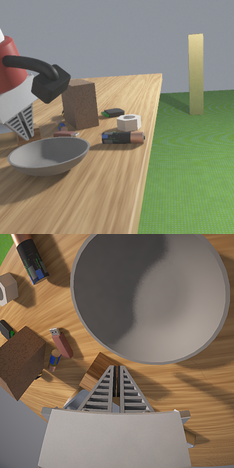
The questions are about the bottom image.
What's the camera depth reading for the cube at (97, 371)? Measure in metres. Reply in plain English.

It's about 0.145 metres away.

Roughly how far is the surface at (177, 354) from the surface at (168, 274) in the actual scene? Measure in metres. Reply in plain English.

Looks like 0.059 metres.

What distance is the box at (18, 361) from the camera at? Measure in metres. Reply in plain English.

The camera is 0.153 metres from the box at (18, 361).

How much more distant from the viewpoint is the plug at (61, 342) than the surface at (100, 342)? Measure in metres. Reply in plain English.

Close to 0.046 metres.

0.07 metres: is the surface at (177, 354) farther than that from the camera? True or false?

True

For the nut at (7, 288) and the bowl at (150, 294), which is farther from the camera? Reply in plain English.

The nut is further away.

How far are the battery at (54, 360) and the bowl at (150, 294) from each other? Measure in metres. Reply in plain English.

They're about 0.153 metres apart.

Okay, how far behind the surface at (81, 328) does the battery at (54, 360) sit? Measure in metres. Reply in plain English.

0.037 metres.

